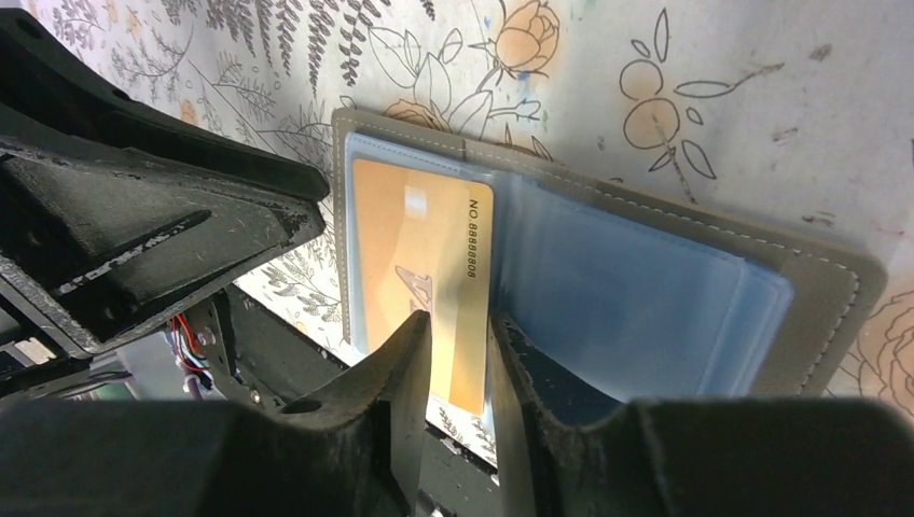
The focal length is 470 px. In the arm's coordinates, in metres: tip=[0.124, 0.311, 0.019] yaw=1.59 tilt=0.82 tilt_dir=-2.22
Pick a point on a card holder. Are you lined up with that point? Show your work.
Card holder: pixel (652, 311)
Going straight down, the gripper lands at: (467, 315)
Error right in the image: about 0.055 m
Error up in the image: about 0.019 m
Image right, in the arm's axes = (cos(yaw), sin(yaw)) = (cos(1.59), sin(1.59)) = (-0.019, 1.000)
Image up, in the arm's axes = (-sin(yaw), cos(yaw)) = (-1.000, -0.019)
Move = error right * image right + error up * image up = 0.055 * (-0.019, 1.000) + 0.019 * (-1.000, -0.019) = (-0.020, 0.055) m
New position = tip + move = (0.124, 0.311) + (-0.020, 0.055) = (0.104, 0.366) m
Distance to move = sqrt((-0.020)^2 + 0.055^2) = 0.059 m
Lined up (within 0.02 m)? 0.059 >= 0.02, so no
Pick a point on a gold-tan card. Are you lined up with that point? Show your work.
Gold-tan card: pixel (424, 210)
Going straight down, the gripper lands at: (467, 315)
Error right in the image: about -0.017 m
Error up in the image: about 0.032 m
Image right, in the arm's axes = (cos(yaw), sin(yaw)) = (cos(1.59), sin(1.59)) = (-0.019, 1.000)
Image up, in the arm's axes = (-sin(yaw), cos(yaw)) = (-1.000, -0.019)
Move = error right * image right + error up * image up = -0.017 * (-0.019, 1.000) + 0.032 * (-1.000, -0.019) = (-0.032, -0.018) m
New position = tip + move = (0.124, 0.311) + (-0.032, -0.018) = (0.092, 0.293) m
Distance to move = sqrt((-0.032)^2 + (-0.018)^2) = 0.037 m
Lined up (within 0.02 m)? 0.037 >= 0.02, so no
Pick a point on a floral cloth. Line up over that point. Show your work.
Floral cloth: pixel (728, 105)
Going straight down, the gripper lands at: (467, 315)
Error right in the image: about 0.062 m
Error up in the image: about 0.068 m
Image right, in the arm's axes = (cos(yaw), sin(yaw)) = (cos(1.59), sin(1.59)) = (-0.019, 1.000)
Image up, in the arm's axes = (-sin(yaw), cos(yaw)) = (-1.000, -0.019)
Move = error right * image right + error up * image up = 0.062 * (-0.019, 1.000) + 0.068 * (-1.000, -0.019) = (-0.069, 0.061) m
New position = tip + move = (0.124, 0.311) + (-0.069, 0.061) = (0.055, 0.372) m
Distance to move = sqrt((-0.069)^2 + 0.061^2) = 0.092 m
Lined up before the move (within 0.02 m)? 0.092 >= 0.02, so no
